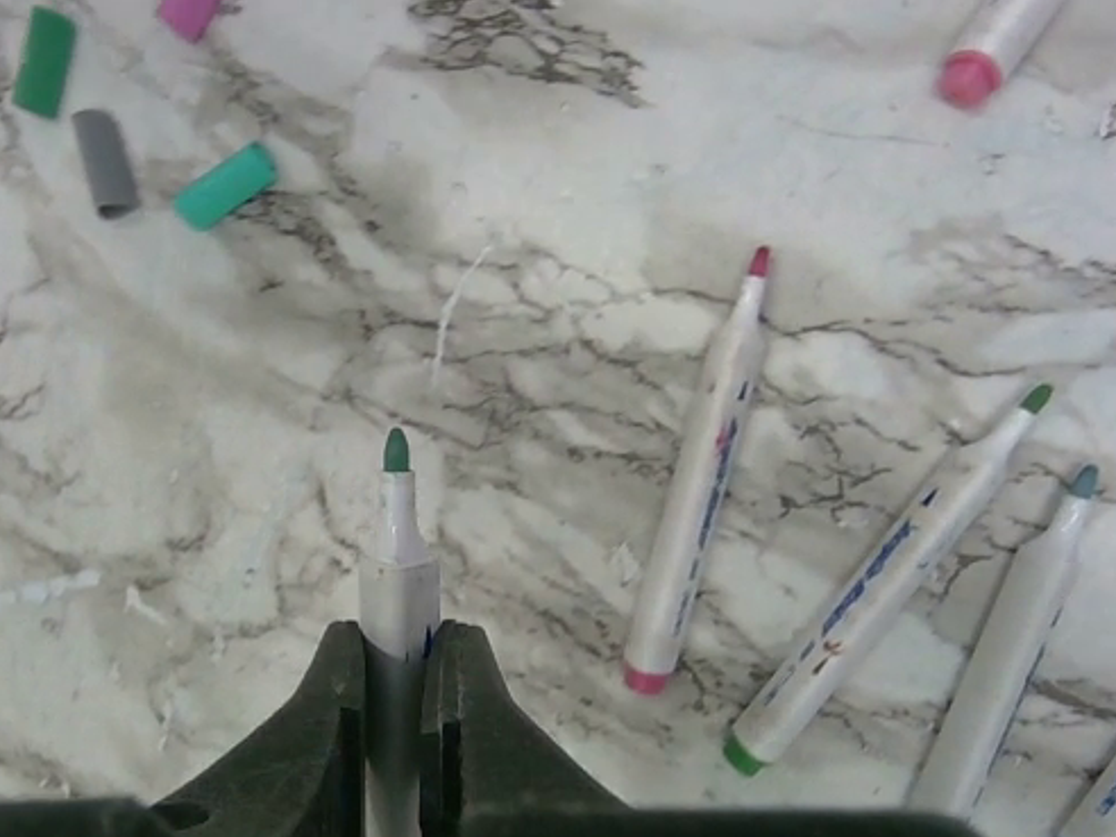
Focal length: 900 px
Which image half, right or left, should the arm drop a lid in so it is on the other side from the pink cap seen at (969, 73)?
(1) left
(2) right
(1) left
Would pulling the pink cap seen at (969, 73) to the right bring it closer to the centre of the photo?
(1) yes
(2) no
(2) no
